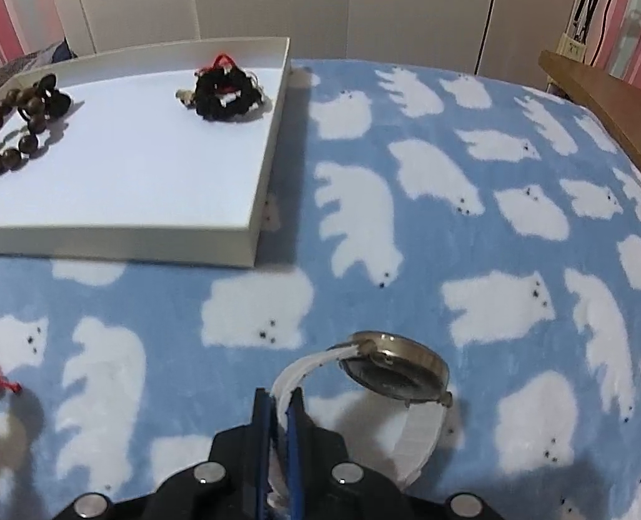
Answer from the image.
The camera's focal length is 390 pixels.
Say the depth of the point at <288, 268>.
21.5 centimetres
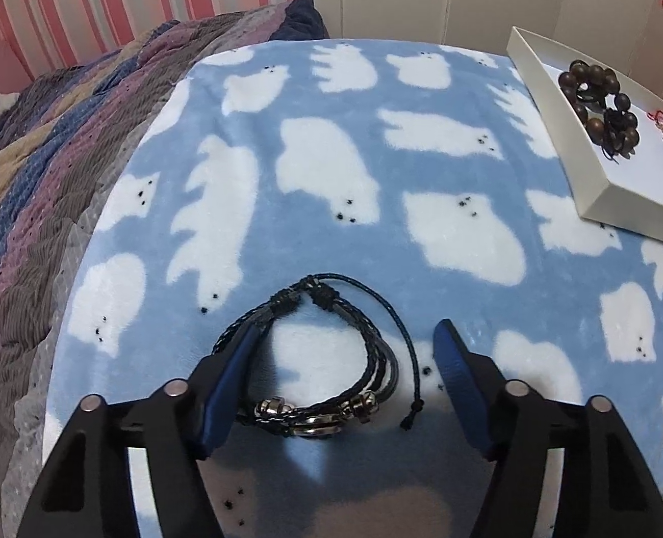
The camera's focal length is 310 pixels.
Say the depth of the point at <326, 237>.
14.6 centimetres
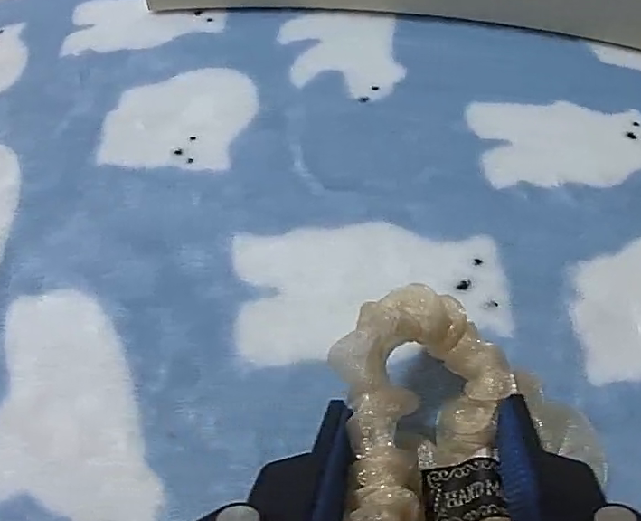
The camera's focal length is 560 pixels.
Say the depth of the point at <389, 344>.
11.4 centimetres
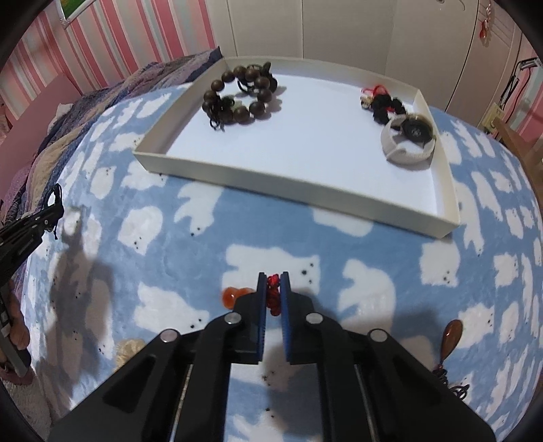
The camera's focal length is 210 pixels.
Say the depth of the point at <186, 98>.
23.7 centimetres
